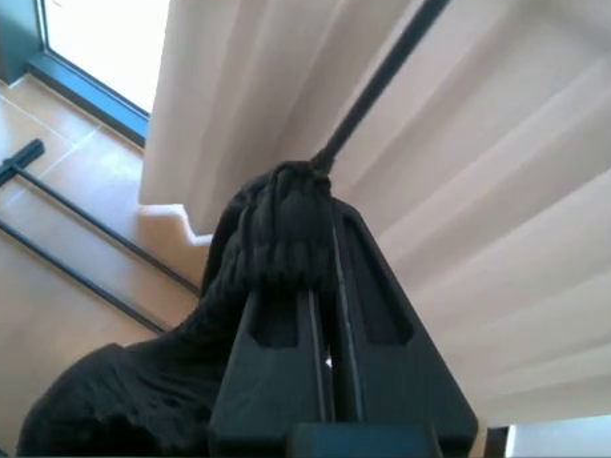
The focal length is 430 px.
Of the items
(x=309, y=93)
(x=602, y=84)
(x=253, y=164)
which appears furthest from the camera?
(x=253, y=164)

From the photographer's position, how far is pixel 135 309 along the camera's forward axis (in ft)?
4.049

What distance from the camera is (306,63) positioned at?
852 mm

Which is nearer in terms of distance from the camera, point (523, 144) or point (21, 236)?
point (523, 144)

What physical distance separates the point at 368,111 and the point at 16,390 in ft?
3.595

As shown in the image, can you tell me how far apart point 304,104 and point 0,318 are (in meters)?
0.958

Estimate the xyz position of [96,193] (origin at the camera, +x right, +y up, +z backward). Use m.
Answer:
(-0.665, 0.112, -1.350)

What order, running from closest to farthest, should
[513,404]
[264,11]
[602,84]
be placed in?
1. [602,84]
2. [264,11]
3. [513,404]

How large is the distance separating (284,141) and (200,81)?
0.761 feet

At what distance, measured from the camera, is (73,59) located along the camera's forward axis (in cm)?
145.4

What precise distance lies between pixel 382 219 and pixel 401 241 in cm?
8.7

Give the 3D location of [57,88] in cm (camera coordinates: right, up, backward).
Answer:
(-85.0, 48.3, -144.3)

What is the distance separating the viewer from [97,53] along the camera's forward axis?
54.80 inches

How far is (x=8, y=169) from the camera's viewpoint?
124.4cm

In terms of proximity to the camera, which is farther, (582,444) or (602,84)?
(582,444)

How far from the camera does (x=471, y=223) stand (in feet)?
3.012

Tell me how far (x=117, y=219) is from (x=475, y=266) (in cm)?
104.0

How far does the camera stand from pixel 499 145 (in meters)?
0.744

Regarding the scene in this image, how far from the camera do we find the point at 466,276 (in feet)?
3.283

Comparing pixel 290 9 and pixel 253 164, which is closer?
pixel 290 9

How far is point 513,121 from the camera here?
0.709 meters

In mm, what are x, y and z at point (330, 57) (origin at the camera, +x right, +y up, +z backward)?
(47, 316, -805)

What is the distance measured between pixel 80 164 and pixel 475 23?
1.224m
